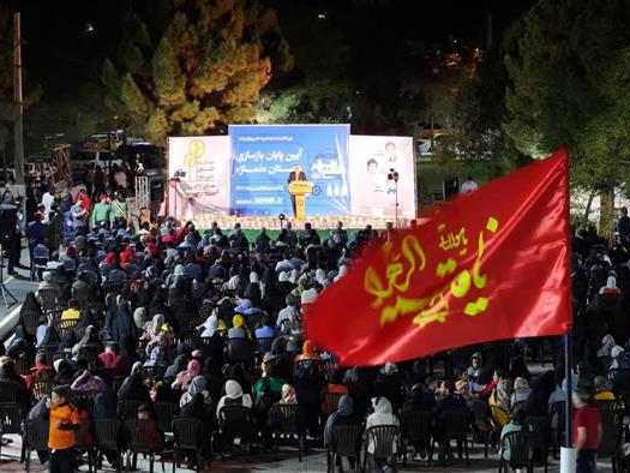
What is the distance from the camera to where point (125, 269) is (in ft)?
88.3

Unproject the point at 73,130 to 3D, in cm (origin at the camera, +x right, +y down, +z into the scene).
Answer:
(-849, -374, 5262)

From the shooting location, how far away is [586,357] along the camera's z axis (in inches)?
767

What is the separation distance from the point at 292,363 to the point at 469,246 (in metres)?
10.4

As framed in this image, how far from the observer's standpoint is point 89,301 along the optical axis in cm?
2456

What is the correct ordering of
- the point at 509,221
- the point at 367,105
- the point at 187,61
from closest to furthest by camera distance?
the point at 509,221, the point at 187,61, the point at 367,105

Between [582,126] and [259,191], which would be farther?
[259,191]

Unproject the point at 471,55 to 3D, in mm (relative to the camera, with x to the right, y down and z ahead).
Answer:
(6886, -7972, 65892)

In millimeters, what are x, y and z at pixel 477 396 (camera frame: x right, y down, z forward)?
(1947, 1925, 17940)

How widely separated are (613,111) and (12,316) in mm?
11478

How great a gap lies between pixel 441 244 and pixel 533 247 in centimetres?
55

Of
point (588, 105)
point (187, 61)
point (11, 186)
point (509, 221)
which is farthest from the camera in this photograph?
point (187, 61)

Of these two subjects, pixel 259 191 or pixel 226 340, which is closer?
pixel 226 340

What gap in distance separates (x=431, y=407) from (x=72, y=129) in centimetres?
3721

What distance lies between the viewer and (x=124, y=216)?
36408 millimetres

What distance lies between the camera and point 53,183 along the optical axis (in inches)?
1941

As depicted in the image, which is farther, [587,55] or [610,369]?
[587,55]

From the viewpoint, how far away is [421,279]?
8902mm

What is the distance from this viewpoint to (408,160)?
39.9 metres

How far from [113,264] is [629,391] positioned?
11.3 meters

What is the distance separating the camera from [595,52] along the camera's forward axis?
3090 cm

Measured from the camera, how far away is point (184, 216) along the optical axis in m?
40.0

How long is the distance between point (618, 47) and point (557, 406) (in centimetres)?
1446
